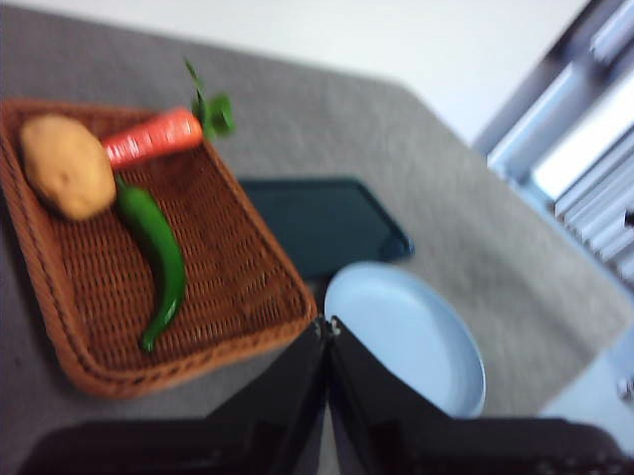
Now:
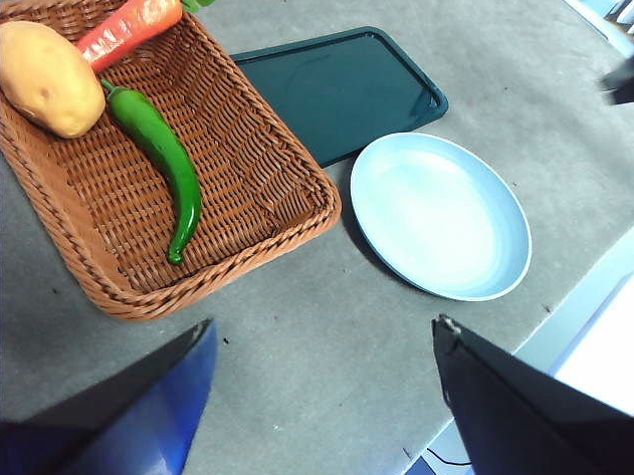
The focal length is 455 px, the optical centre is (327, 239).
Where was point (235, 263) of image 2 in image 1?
[210, 356]
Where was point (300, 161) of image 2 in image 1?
[284, 271]
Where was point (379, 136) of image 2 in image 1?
[352, 262]
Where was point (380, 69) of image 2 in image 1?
[357, 211]
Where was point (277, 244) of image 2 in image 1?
[253, 344]
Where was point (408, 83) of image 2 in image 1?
[381, 227]
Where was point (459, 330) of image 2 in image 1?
on the gripper
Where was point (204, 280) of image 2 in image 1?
[177, 367]
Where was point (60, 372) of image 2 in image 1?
[4, 445]
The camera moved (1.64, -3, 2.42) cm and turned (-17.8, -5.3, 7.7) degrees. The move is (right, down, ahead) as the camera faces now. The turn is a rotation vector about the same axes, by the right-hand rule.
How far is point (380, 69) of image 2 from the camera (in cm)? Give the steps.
Match in image 1: (357, 211)
Lens distortion: small
Without the rotation = (357, 211) rotated by (17.8, 5.3, -7.7) degrees = (389, 53)
Shift in y = 53 - 69 = -16 px
Pixels from centre = 53 - 239 = -186 px
Depth = (focal length × move down - pixels from centre × move ahead) / shift = (455 × (-3) - (-186) × 2.42) / (-16) = (-1365 - (-450.12)) / (-16) = -914.88 / (-16) = 57.2 cm
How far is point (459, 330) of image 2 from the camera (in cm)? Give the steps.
Match in image 1: it moves with the camera, so can't triangulate
Estimated depth ≈ 11.7 cm
